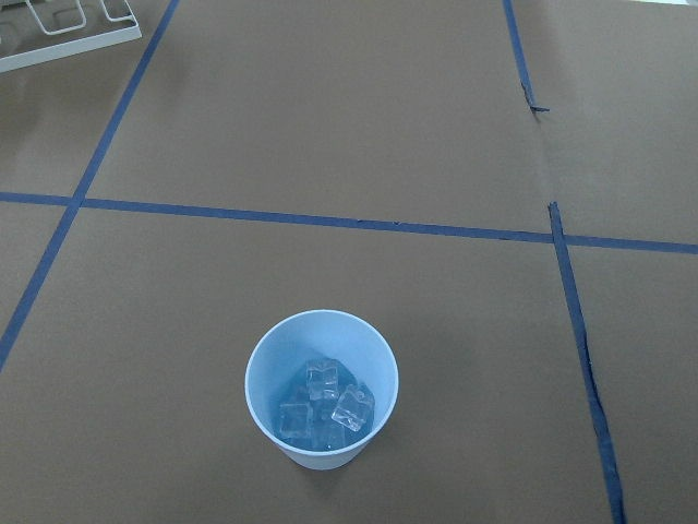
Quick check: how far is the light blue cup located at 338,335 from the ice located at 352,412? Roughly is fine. 49 millimeters
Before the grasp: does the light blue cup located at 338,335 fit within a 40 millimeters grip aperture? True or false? False
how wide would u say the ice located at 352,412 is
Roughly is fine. 21 millimeters
